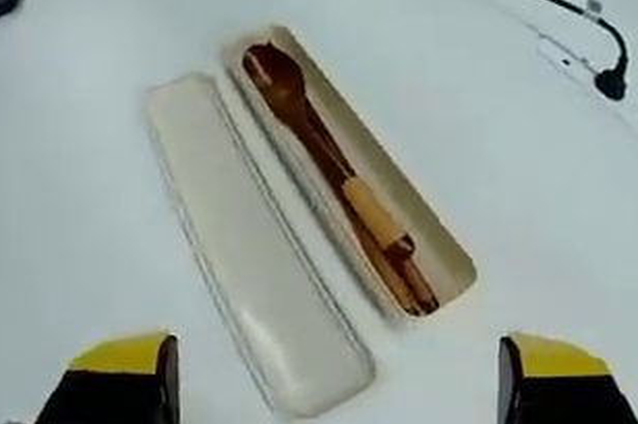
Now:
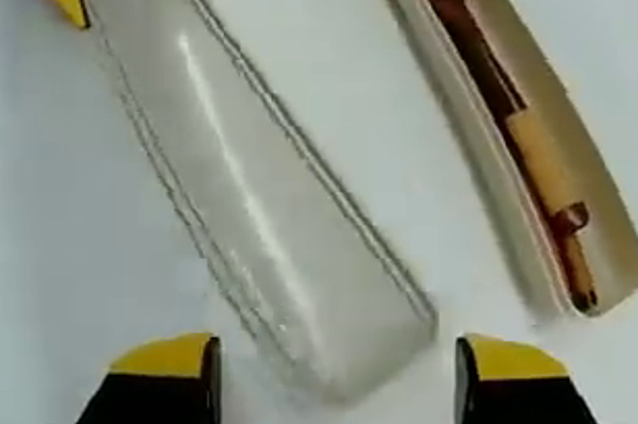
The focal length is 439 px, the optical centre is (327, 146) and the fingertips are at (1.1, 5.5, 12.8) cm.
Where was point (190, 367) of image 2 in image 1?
[145, 364]
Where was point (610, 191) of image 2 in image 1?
[432, 219]
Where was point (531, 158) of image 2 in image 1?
[362, 211]
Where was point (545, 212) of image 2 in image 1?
[380, 248]
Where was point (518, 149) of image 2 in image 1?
[352, 207]
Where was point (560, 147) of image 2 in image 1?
[389, 196]
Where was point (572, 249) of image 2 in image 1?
[410, 270]
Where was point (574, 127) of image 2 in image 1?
[398, 177]
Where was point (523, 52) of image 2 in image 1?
[355, 129]
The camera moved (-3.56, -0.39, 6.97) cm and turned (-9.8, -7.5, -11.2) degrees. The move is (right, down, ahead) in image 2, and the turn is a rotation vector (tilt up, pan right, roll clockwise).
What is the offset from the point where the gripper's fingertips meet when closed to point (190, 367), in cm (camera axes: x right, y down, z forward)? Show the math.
In image 1: (145, 364)
Lens distortion: too large to triangulate
Estimated depth ≈ 8.9 cm
Right of the camera ≈ -3.2 cm
Down from the camera ≈ 5.1 cm
From the fingertips = (right, down, depth) - fingertips = (-3.2, 5.1, 8.9) - (1.1, 5.5, 12.8) = (-4.3, -0.4, -3.9) cm
Would closing now pinch that exact spot? maybe
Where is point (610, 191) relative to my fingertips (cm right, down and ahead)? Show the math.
In image 1: (432, 219)
Lens distortion: too large to triangulate
Estimated depth ≈ 15.3 cm
Right of the camera ≈ 11.6 cm
Down from the camera ≈ 1.8 cm
From the fingertips = (right, down, depth) - fingertips = (11.6, 1.8, 15.3) - (1.1, 5.5, 12.8) = (10.5, -3.7, 2.5) cm
Would closing now pinch that exact spot? no
